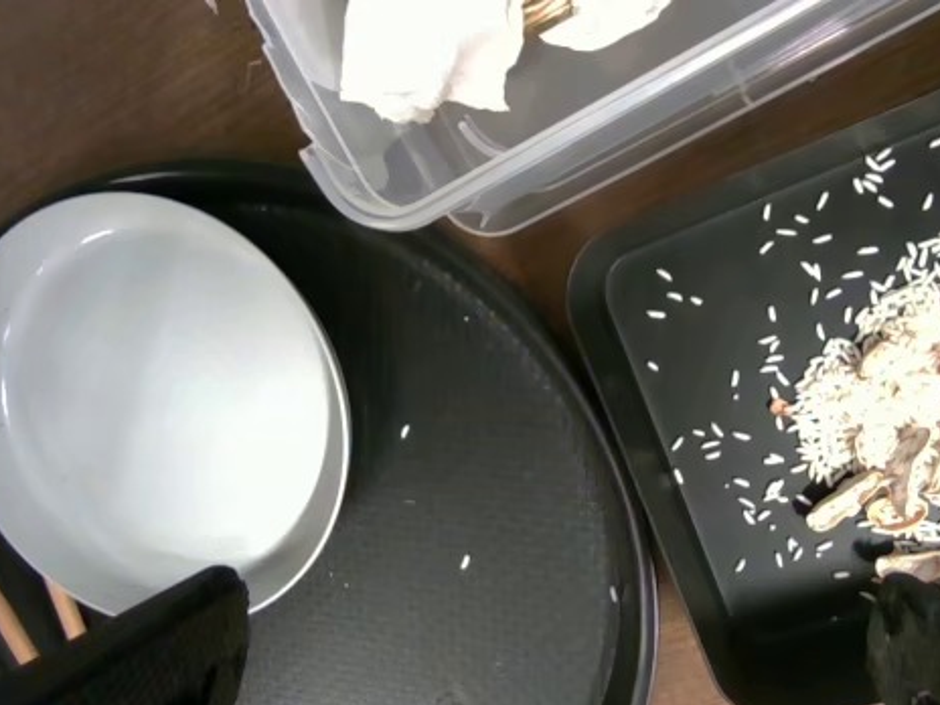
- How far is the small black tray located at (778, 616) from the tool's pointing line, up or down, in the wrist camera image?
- Roughly 5.2 inches down.
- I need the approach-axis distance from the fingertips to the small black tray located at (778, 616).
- Approximately 5.0 inches.
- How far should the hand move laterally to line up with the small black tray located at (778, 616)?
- That's 3.5 inches to the right.
